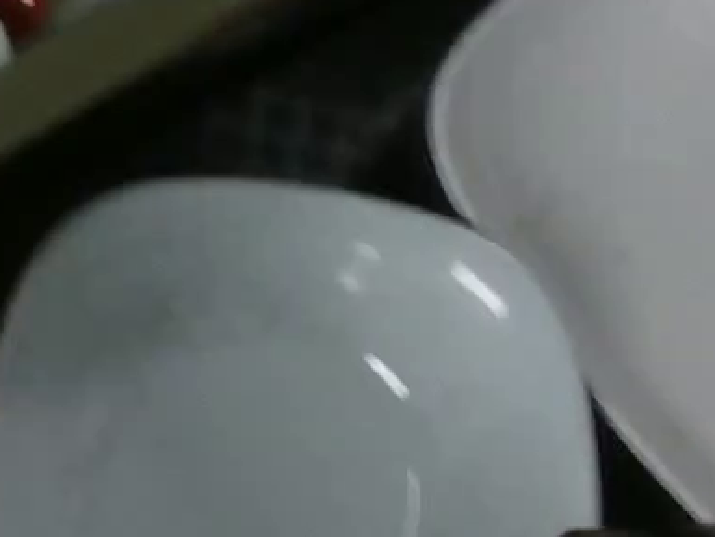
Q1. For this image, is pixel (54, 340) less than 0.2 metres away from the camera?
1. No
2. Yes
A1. 1

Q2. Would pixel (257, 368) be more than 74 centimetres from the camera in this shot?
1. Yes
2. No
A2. 2

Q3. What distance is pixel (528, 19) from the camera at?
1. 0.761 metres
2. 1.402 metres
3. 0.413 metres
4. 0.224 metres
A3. 3

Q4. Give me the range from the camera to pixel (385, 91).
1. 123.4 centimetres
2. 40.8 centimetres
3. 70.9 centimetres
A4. 2

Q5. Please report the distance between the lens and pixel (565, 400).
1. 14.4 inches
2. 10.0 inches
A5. 1

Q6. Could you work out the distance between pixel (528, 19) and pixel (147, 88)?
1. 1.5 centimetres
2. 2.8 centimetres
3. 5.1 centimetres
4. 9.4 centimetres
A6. 4

